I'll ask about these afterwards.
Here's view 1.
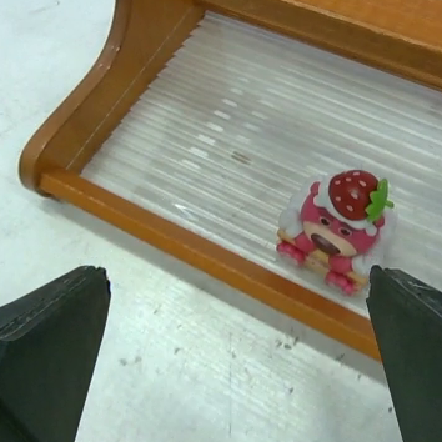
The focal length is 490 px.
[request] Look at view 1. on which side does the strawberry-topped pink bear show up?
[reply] Right.
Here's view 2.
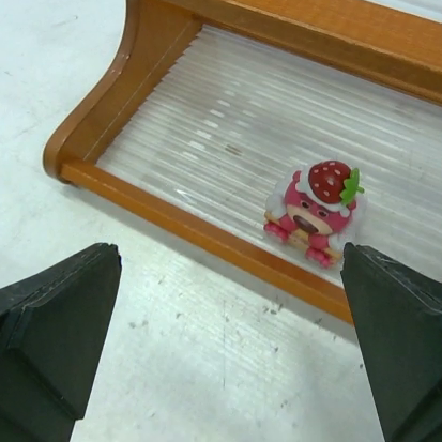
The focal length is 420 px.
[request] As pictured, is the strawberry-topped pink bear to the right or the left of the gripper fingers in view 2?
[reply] Right.
